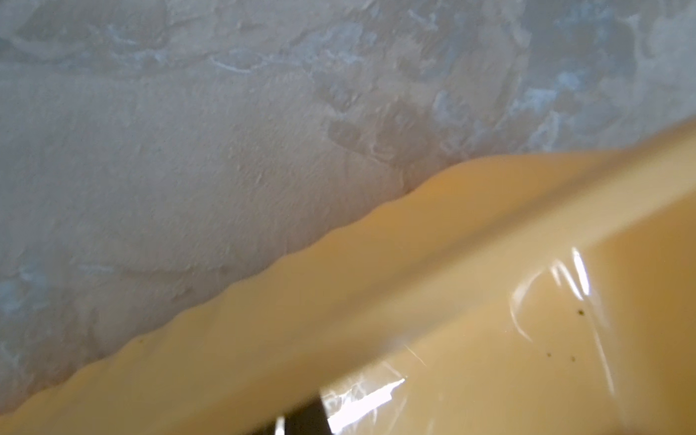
Question: What's the camera's distance to the point at (26, 223)? Use a full sentence.
Answer: The camera is separated from the point at (26, 223) by 7.8 centimeters.

Question: Tell me how far into the scene the point at (525, 428) sits, measured from the camera. Use a full sentence.
Answer: The estimated depth of the point at (525, 428) from the camera is 13.0 centimeters.

Question: How far is the point at (52, 81) from where the picture was taken? Use a full sentence.
Answer: The picture puts the point at (52, 81) at a depth of 7.2 centimeters.

Question: Length of the straight line joining the point at (618, 370) and the point at (525, 428)? Use a full sentence.
Answer: A straight line from the point at (618, 370) to the point at (525, 428) would be 3.5 centimeters long.

Question: I want the one farther from the camera, the point at (191, 166) or the point at (404, 366). Use a full sentence.
Answer: Out of the point at (191, 166) and the point at (404, 366), the one further from the camera is the point at (404, 366).

Question: Estimate the distance that separates the point at (44, 246) and the point at (52, 81). Use a full sentence.
Answer: Between the point at (44, 246) and the point at (52, 81), the distance is 4.3 centimeters.

